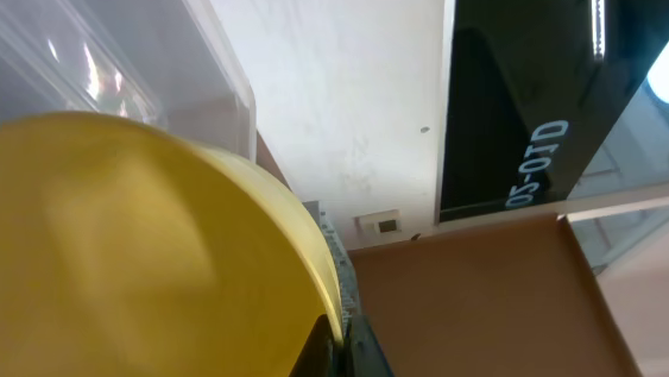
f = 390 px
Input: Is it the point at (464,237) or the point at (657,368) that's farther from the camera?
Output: the point at (657,368)
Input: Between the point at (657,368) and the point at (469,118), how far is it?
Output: roughly 1.49 m
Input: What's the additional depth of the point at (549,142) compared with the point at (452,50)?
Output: roughly 0.28 m
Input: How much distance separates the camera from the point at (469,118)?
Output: roughly 0.83 m
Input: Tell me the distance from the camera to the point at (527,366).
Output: roughly 1.01 m
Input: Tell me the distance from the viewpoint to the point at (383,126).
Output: roughly 0.80 m
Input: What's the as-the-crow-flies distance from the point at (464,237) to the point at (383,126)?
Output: roughly 0.62 m
